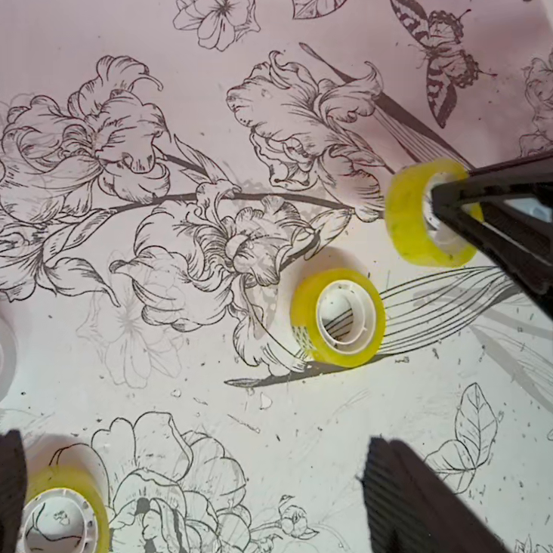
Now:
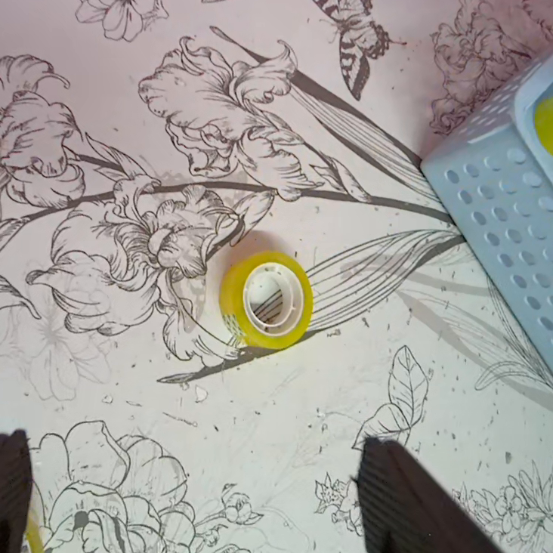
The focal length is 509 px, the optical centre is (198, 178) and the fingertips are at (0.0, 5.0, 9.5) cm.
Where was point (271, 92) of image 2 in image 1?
[355, 112]
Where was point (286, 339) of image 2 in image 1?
[355, 359]
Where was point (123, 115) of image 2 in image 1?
[210, 121]
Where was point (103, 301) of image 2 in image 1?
[179, 297]
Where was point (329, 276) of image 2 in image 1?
[401, 302]
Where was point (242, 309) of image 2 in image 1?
[314, 323]
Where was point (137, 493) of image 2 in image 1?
[197, 489]
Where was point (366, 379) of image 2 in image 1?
[432, 411]
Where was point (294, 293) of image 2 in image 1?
[366, 314]
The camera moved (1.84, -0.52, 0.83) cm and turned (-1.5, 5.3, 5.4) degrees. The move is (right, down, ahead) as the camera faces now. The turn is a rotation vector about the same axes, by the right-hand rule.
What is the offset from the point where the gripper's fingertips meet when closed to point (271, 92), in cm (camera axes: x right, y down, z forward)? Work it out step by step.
Match in image 1: (355, 112)
Lens distortion: small
Corrected for the turn = (355, 112) rotated by (1.5, -5.3, -5.4) degrees = (298, 88)
Disparity in x = 298 - 271 = 27 px
Pixels from centre = 298 - 198 = 100 px
Depth = (focal length * move right - pixels from centre * move ahead) / disparity = (509 * 1.84 - 100 * 0.83) / 27 = (936.56 - 83) / 27 = 853.56 / 27 = 31.6 cm
Right of the camera: about 4.5 cm
Down from the camera: about -5.0 cm
From the fingertips = (right, down, depth) - fingertips = (4.5, -5.0, 31.6) - (0.0, 5.0, 9.5) = (4.5, -10.0, 22.1) cm
Between the fingers? no
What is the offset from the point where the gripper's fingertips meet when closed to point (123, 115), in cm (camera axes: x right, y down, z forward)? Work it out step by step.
Match in image 1: (210, 121)
Lens distortion: small
Corrected for the turn = (210, 121) rotated by (1.5, -5.3, -5.4) degrees = (157, 109)
Disparity in x = 157 - 123 = 34 px
Pixels from centre = 157 - 198 = -41 px
Depth = (focal length * move right - pixels from centre * move ahead) / disparity = (509 * 1.84 - (-41) * 0.83) / 34 = (936.56 - (-34.03)) / 34 = 970.59 / 34 = 28.5 cm
Right of the camera: about -4.2 cm
Down from the camera: about -3.3 cm
From the fingertips = (right, down, depth) - fingertips = (-4.2, -3.3, 28.5) - (0.0, 5.0, 9.5) = (-4.2, -8.3, 19.0) cm
Between the fingers? no
